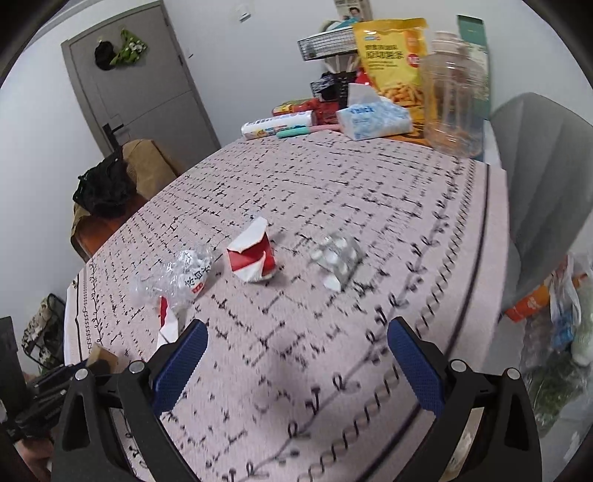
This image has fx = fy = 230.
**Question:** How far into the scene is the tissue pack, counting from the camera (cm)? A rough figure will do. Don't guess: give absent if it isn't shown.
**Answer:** 36

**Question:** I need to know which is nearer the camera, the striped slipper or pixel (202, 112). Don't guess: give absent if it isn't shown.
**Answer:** absent

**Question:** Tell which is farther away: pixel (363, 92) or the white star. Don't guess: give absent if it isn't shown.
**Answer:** absent

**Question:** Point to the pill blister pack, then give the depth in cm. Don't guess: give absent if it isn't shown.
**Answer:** (337, 258), 18 centimeters

